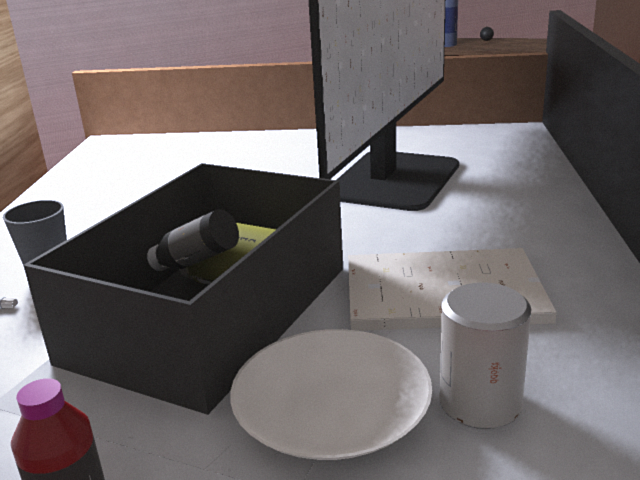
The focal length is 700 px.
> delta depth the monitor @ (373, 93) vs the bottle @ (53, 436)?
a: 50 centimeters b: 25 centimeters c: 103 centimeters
a: 50 centimeters
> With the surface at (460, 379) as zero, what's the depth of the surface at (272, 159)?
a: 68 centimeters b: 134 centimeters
a: 68 centimeters
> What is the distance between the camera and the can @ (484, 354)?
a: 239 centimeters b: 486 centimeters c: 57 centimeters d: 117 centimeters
c: 57 centimeters
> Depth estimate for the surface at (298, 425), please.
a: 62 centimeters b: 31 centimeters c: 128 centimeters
a: 62 centimeters
